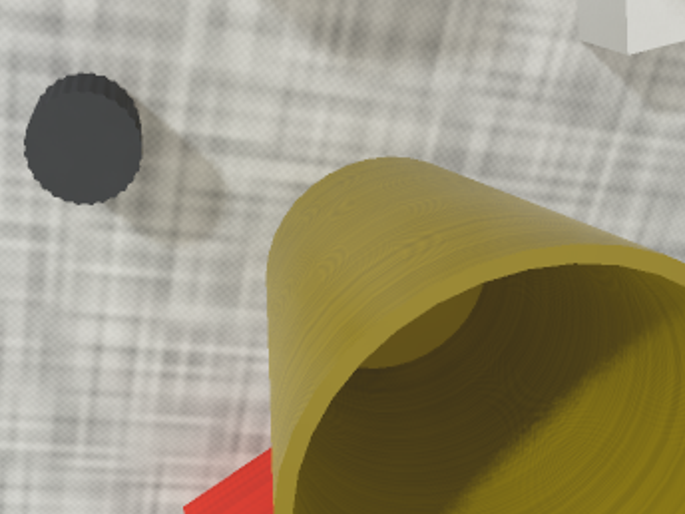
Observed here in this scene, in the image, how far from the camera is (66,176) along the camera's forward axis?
0.173 meters

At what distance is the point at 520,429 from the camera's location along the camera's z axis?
197 millimetres

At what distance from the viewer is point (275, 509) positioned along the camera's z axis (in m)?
0.130

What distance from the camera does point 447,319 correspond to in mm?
226

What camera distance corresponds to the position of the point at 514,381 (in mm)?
205

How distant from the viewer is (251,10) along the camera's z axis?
0.619 ft

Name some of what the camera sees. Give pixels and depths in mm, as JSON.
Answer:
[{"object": "cup", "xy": [500, 417], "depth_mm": 202}, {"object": "cap", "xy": [84, 140], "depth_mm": 171}]

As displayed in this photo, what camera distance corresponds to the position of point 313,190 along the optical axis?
0.203 metres
